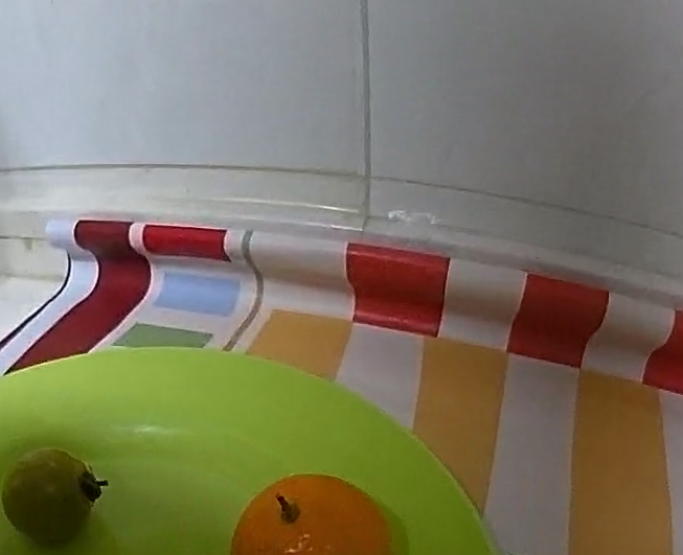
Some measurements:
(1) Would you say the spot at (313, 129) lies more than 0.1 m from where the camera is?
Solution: Yes.
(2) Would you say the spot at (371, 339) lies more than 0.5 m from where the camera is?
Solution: No.
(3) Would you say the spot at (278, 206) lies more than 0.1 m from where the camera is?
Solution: Yes.
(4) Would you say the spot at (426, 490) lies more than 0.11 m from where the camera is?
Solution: Yes.
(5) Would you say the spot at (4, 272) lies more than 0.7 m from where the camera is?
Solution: No.
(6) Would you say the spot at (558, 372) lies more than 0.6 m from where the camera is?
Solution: No.
